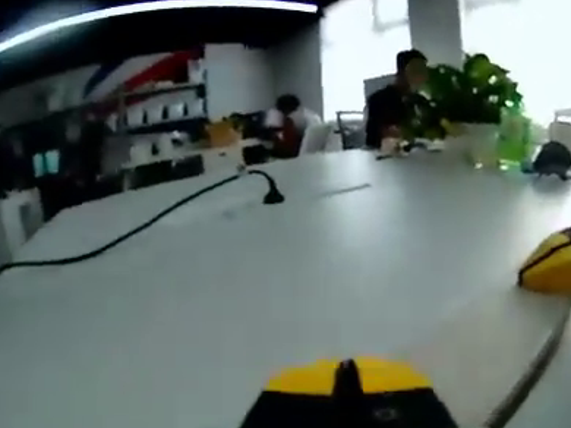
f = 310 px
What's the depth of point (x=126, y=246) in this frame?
Roughly 41 cm.
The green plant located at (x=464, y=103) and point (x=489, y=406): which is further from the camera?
The green plant located at (x=464, y=103).
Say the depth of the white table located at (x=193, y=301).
Roughly 25 cm.
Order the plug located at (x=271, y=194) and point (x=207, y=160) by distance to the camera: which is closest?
The plug located at (x=271, y=194).
